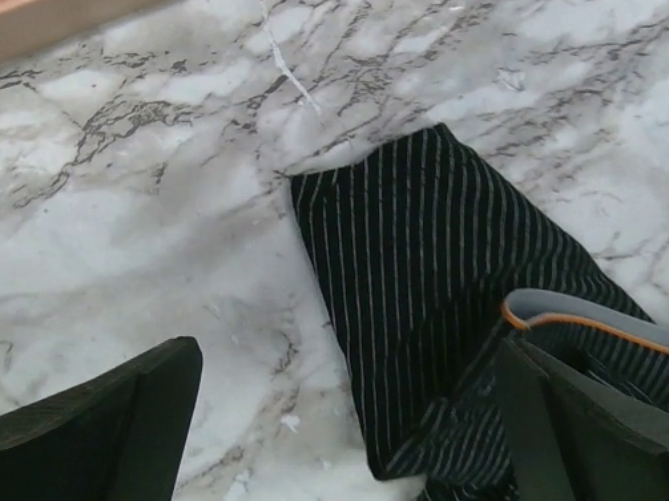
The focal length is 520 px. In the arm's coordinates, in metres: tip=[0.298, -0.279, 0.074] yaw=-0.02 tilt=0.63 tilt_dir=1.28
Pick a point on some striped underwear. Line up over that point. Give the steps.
Striped underwear: pixel (420, 238)
Spot straight below the gripper: (324, 296)
Gap right in the picture ≈ 0.036 m
Gap up in the picture ≈ 0.023 m
Picture right, in the arm's axes = (cos(yaw), sin(yaw)) = (cos(-0.02), sin(-0.02)) = (1.000, -0.020)
Picture up, in the arm's axes = (-sin(yaw), cos(yaw)) = (0.020, 1.000)
Move = gap right * picture right + gap up * picture up = 0.036 * (1.000, -0.020) + 0.023 * (0.020, 1.000) = (0.036, 0.022) m
Target = tip + move = (0.298, -0.279) + (0.036, 0.022) = (0.334, -0.257) m
Distance to move = sqrt(0.036^2 + 0.022^2) = 0.042 m
Lined up before the move (within 0.02 m)? 0.042 >= 0.02, so no
